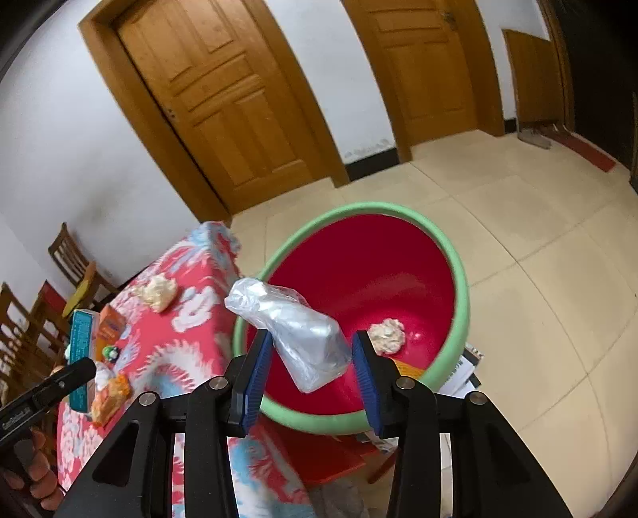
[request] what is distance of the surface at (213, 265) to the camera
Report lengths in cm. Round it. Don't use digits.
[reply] Thirty-three centimetres
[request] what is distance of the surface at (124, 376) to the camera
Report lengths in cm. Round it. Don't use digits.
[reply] Twenty-two centimetres
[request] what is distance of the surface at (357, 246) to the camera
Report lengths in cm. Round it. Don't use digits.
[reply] Thirty-two centimetres
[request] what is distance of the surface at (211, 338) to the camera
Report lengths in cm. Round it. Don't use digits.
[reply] Twenty-two centimetres
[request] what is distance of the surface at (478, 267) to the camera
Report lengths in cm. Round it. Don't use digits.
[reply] Seventy-four centimetres
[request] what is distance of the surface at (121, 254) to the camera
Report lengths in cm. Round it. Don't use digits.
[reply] One hundred fifty centimetres
